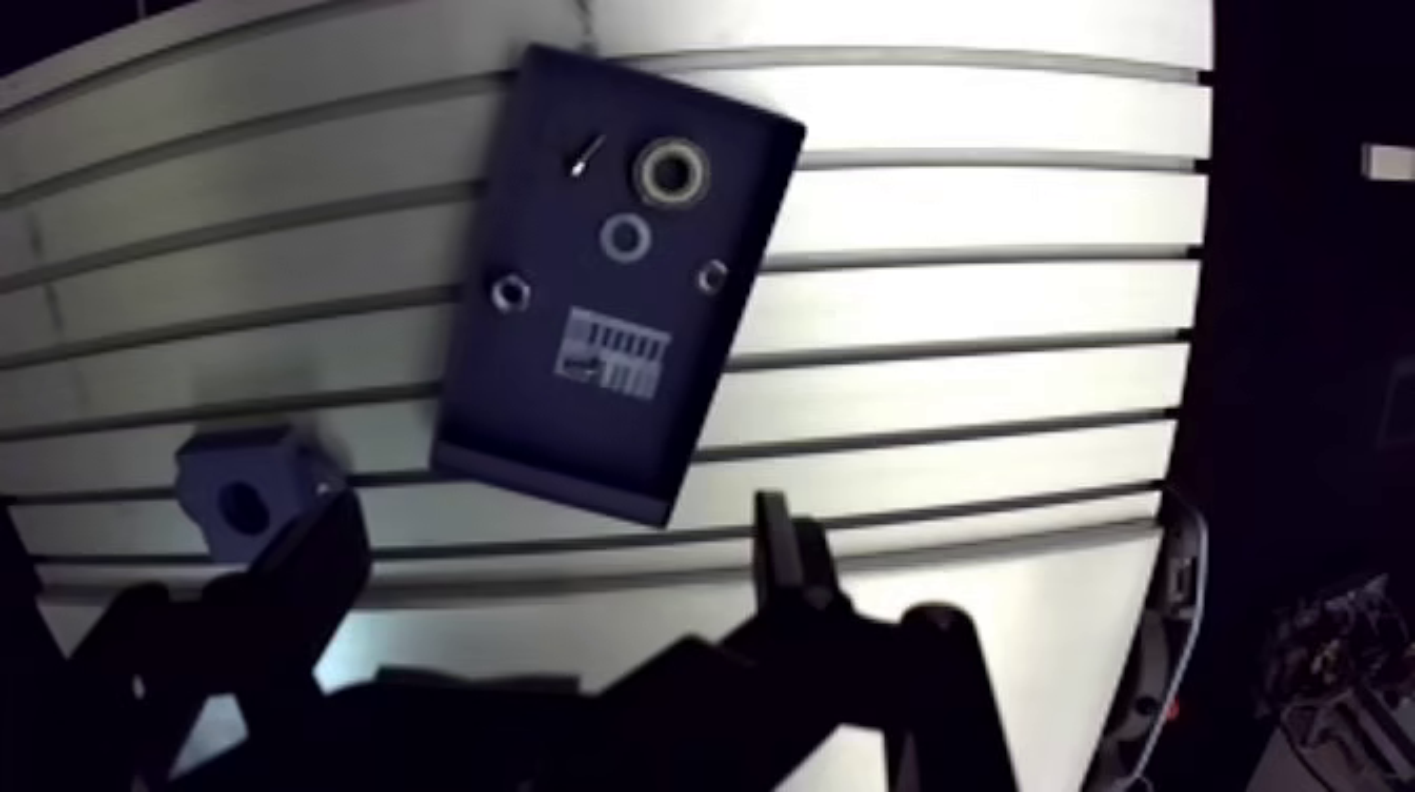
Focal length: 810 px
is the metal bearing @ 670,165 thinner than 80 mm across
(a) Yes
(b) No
(a)
